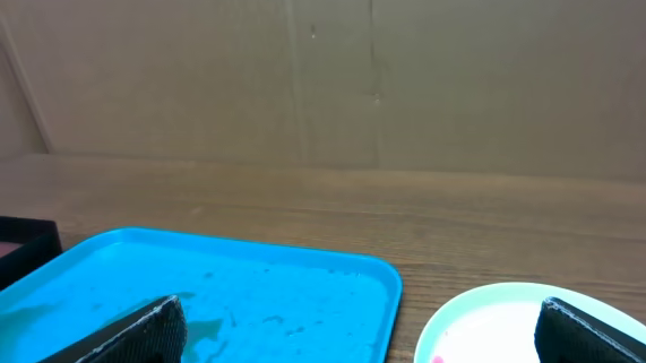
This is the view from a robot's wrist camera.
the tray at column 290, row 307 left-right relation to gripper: Left.
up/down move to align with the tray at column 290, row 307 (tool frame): Down 190 mm.
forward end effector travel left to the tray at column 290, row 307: 203 mm.
